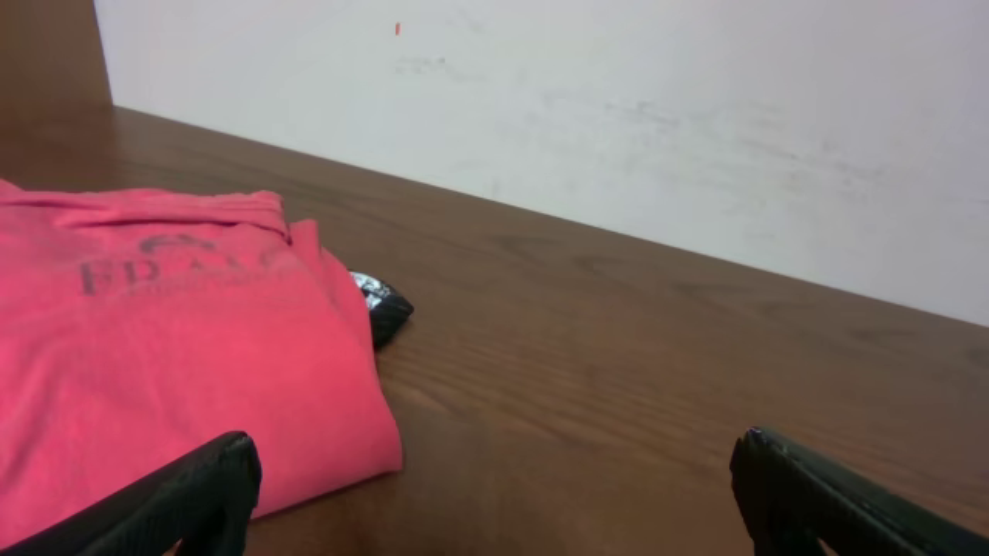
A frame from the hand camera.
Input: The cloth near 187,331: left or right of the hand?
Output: left
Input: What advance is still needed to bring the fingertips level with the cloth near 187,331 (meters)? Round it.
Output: 0.14
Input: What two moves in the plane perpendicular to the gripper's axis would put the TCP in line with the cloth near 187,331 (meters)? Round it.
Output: left: 0.15, down: 0.06
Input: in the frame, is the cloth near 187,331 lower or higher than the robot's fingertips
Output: higher
